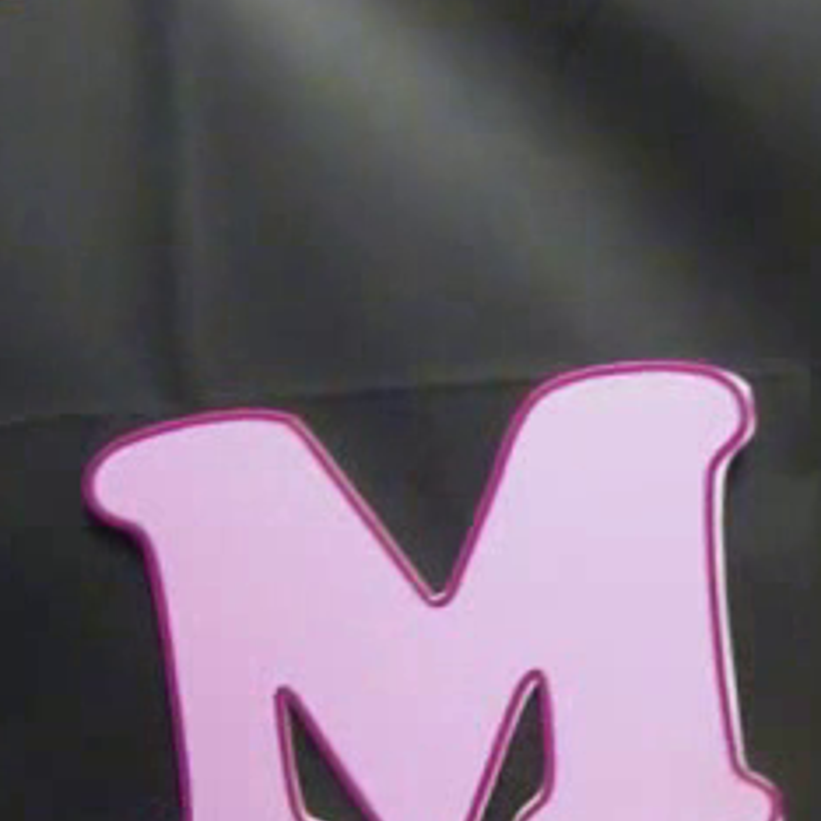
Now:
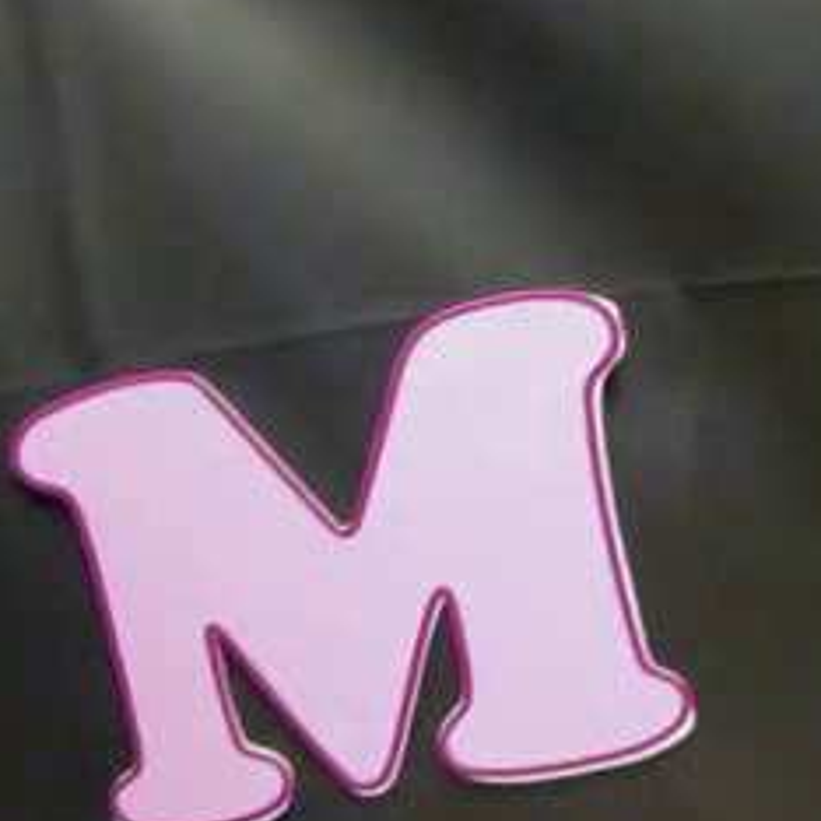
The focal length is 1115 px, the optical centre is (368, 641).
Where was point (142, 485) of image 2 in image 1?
[223, 529]
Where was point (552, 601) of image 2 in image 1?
[648, 693]
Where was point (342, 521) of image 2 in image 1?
[434, 588]
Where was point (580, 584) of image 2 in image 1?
[680, 677]
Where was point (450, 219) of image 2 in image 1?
[580, 276]
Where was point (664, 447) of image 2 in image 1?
[783, 539]
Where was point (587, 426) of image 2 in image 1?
[705, 510]
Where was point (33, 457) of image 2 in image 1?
[108, 487]
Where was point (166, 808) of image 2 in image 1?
out of view
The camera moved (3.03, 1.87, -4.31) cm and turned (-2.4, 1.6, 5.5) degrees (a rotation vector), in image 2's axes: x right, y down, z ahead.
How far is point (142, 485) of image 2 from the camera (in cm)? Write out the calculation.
Same point in image 1: (223, 529)
Lens distortion: too large to triangulate
Depth ≈ 65.1 cm
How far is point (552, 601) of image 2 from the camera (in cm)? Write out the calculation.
Same point in image 1: (648, 693)
Lens distortion: too large to triangulate
Depth ≈ 64.9 cm
